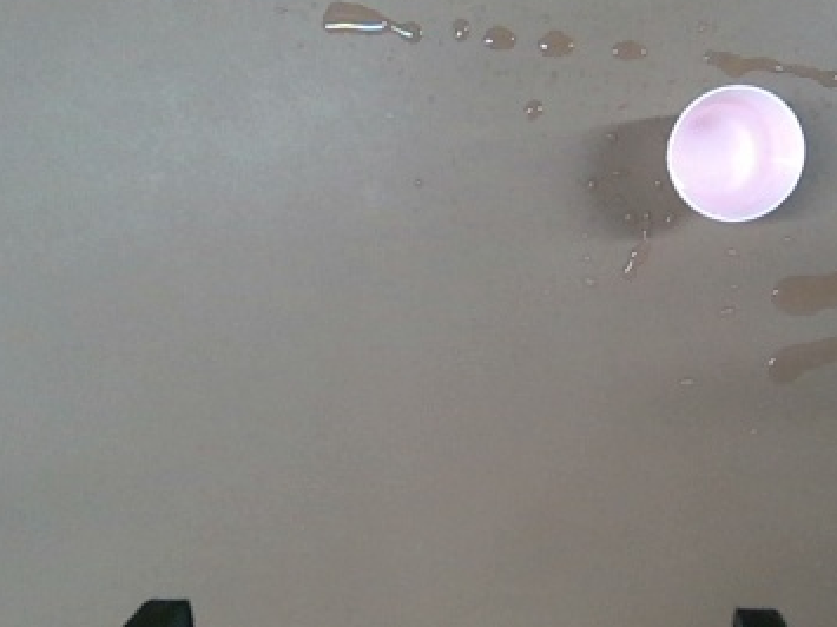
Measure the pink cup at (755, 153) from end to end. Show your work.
Real size ≈ 8.7 cm
Opposite edges: (668, 153), (805, 153)
Size in the image = 805 - 668 = 137 px
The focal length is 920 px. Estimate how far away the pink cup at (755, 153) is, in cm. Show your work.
Depth = focal length · real size / size in the image = 920 · 8.7 / 137 = 58.4 cm
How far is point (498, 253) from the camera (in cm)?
61.1
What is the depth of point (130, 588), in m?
0.655
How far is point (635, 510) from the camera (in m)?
0.637
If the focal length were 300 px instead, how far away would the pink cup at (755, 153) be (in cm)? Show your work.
Depth = focal length · real size / size in the image = 300 · 8.7 / 137 = 19.1 cm
